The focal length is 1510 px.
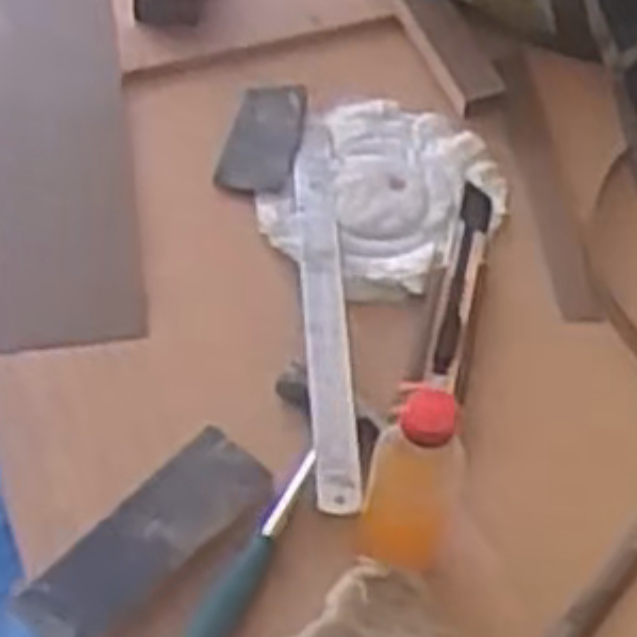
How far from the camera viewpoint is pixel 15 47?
1203mm

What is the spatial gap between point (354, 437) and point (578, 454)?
0.156m

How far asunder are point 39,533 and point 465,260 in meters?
0.363

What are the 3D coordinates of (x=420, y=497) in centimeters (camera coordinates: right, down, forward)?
(5.9, 10.4, 87.5)

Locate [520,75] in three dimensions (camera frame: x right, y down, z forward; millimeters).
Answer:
(159, -189, 1211)

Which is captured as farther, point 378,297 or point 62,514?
point 378,297

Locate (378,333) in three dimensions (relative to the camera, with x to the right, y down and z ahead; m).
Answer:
(0.042, 0.011, 1.065)

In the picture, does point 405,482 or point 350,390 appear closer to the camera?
point 405,482

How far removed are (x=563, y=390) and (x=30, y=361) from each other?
363mm

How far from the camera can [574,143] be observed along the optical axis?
1188 mm

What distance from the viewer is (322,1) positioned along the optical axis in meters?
1.233

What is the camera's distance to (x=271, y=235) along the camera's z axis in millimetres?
1094

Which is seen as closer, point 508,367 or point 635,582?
point 635,582

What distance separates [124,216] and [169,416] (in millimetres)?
188

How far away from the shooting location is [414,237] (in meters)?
1.095

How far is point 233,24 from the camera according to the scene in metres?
1.222

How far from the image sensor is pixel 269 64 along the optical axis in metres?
1.193

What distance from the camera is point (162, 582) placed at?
0.913 metres

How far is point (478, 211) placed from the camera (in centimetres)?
112.9

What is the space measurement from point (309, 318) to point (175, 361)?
0.097 meters

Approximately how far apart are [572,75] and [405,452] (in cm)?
47.5
